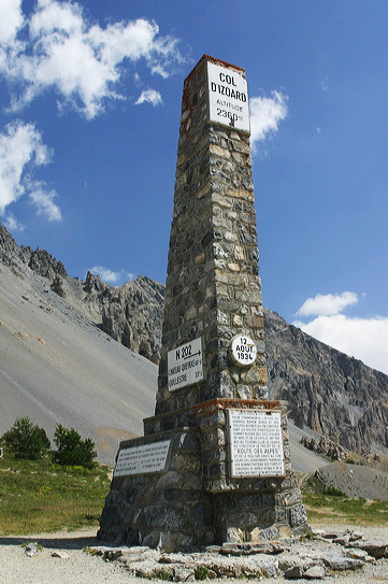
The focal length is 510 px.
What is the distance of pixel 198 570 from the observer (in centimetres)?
546

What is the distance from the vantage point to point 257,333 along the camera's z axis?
843 centimetres

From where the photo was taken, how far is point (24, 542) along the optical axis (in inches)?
307

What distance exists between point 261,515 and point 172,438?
1679 millimetres

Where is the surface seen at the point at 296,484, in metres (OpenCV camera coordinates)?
(1.59, 2.99, 7.80)

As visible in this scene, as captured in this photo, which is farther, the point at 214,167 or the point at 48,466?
the point at 48,466

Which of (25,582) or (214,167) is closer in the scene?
(25,582)

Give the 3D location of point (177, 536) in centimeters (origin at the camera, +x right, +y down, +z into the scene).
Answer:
(-22, 331, 682)

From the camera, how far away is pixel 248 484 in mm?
7155

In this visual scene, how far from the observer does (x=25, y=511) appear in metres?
12.9

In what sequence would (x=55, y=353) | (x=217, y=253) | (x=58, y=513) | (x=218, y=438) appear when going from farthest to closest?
(x=55, y=353)
(x=58, y=513)
(x=217, y=253)
(x=218, y=438)

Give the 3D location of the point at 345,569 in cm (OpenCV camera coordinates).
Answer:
(177, 323, 580)

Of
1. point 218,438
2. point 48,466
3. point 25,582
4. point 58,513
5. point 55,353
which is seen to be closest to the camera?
point 25,582

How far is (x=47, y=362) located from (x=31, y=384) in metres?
8.87

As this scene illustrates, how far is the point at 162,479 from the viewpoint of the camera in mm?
7272

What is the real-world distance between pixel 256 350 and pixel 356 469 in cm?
1635

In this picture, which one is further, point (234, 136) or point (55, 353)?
point (55, 353)

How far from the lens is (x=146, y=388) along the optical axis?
241ft

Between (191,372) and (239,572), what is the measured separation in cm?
338

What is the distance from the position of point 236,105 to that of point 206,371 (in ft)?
16.9

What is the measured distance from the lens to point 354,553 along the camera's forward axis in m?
6.28

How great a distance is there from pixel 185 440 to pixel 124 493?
5.59 feet

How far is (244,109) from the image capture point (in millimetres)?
9889
